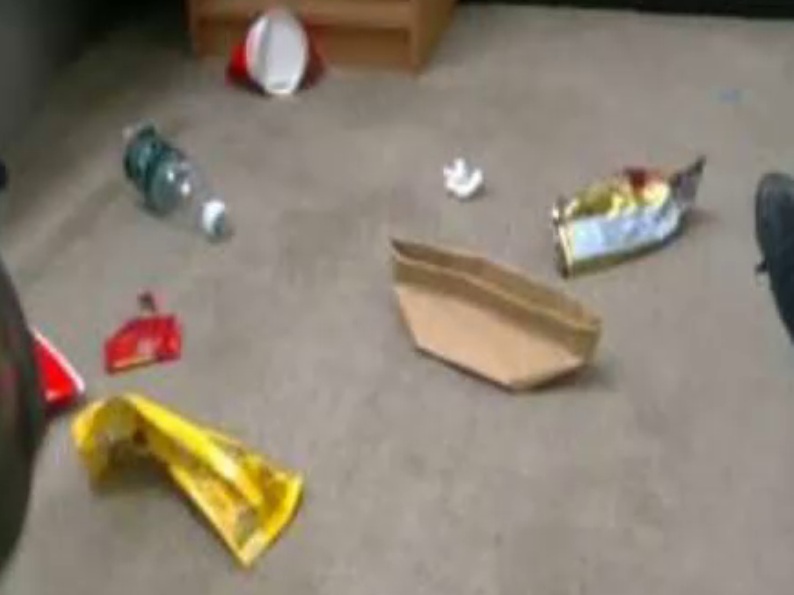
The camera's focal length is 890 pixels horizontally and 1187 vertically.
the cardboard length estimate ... 7 inches
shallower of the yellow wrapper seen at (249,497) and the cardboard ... the yellow wrapper
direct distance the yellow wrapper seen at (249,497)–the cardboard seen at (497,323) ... 11 inches
